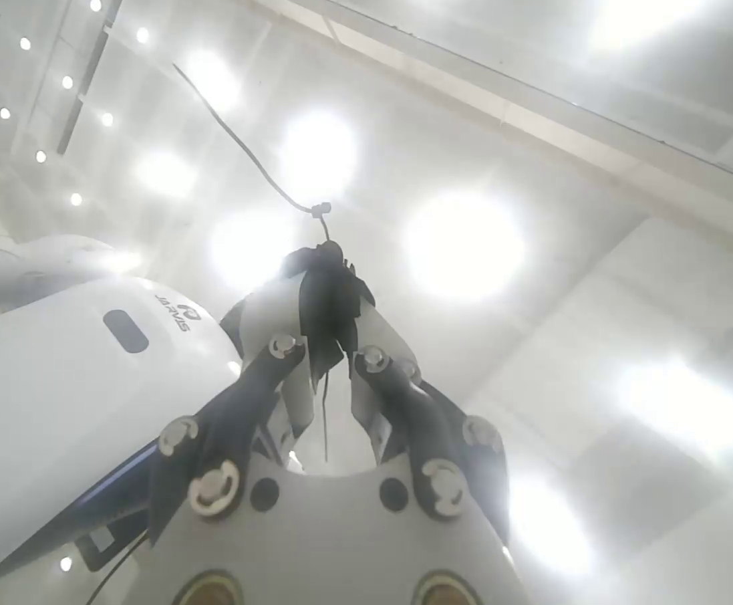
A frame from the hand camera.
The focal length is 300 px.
The distance between the lens and the surface at 573,223 is 2.3m.
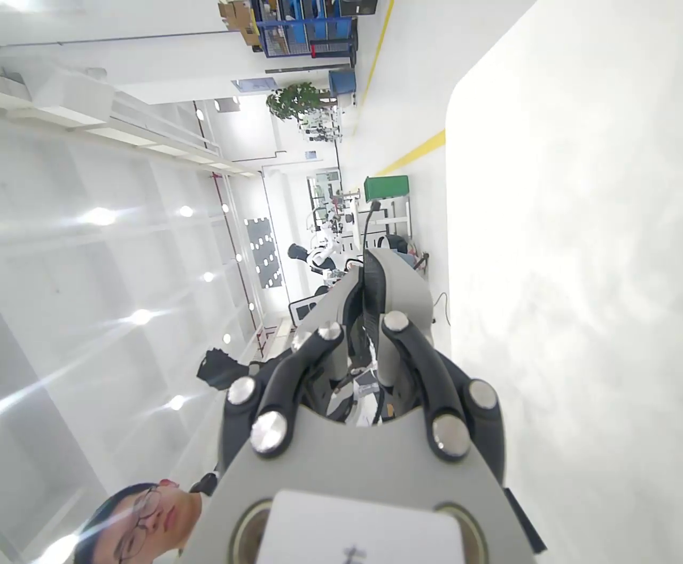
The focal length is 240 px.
The distance between the lens and the surface at 113,381 is 4.0m.
